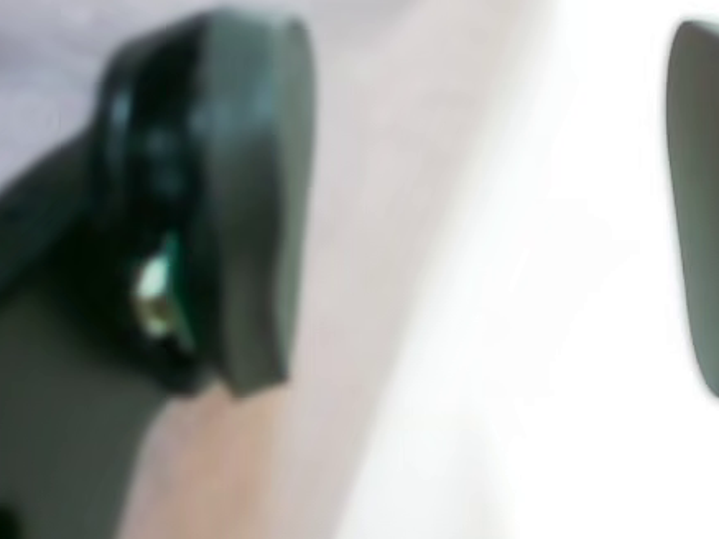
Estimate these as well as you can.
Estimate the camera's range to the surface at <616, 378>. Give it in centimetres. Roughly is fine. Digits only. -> 21
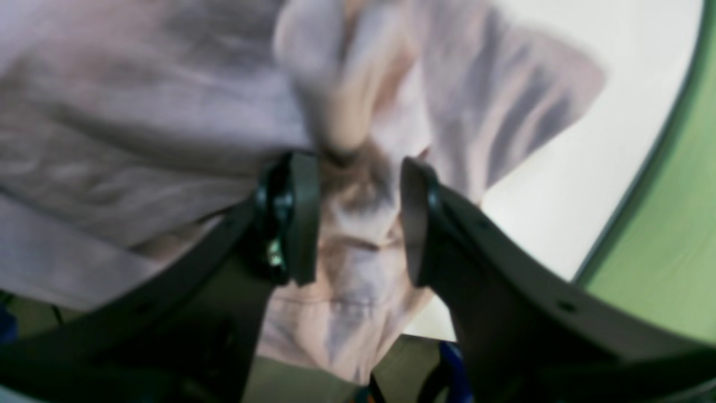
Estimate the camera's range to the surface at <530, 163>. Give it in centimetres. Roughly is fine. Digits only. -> 18
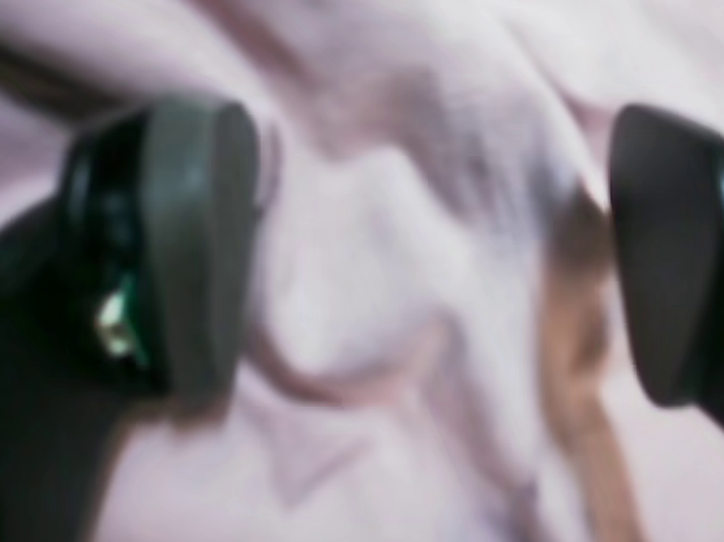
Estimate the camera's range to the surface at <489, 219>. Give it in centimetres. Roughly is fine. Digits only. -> 11
